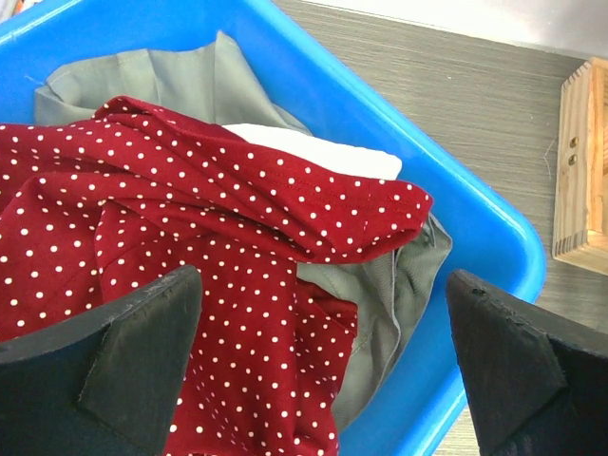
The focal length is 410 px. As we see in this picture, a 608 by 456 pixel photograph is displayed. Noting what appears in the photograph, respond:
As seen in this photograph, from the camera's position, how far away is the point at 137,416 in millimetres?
102

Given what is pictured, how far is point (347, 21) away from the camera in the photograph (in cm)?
47.3

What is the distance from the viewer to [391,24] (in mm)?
478

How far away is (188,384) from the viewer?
0.214 meters

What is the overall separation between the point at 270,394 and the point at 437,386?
0.331 feet

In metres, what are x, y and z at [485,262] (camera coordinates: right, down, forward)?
(0.135, 0.026, 0.296)

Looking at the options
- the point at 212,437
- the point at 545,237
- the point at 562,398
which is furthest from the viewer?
the point at 545,237

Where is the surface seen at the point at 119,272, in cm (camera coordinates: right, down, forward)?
(-9.9, 2.4, 22.6)

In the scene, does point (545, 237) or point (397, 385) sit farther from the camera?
point (545, 237)

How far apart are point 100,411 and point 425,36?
507 mm

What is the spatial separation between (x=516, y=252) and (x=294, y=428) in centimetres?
18.3

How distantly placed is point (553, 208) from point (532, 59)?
198mm

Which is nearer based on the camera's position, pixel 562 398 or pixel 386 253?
pixel 562 398

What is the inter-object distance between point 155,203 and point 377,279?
0.153 meters

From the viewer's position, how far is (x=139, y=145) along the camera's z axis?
0.250 meters

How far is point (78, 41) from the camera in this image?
12.59 inches

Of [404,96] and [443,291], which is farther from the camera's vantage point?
[404,96]

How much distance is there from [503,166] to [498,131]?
0.044 meters

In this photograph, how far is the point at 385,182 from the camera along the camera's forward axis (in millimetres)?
231

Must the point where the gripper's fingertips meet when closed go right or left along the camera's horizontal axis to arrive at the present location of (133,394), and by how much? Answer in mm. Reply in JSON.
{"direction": "left", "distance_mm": 47}

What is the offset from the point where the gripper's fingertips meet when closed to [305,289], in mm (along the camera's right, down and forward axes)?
(-6, 25, 144)

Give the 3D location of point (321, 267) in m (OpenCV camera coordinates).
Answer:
(0.014, 0.030, 0.310)

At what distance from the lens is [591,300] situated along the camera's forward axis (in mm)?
386

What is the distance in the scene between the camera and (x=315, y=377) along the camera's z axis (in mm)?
249

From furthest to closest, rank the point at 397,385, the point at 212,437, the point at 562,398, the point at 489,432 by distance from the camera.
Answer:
the point at 397,385
the point at 212,437
the point at 489,432
the point at 562,398

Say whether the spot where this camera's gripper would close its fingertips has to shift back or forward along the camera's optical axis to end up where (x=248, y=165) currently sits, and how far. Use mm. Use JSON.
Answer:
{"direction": "forward", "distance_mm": 72}

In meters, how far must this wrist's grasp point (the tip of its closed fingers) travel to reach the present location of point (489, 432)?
0.071
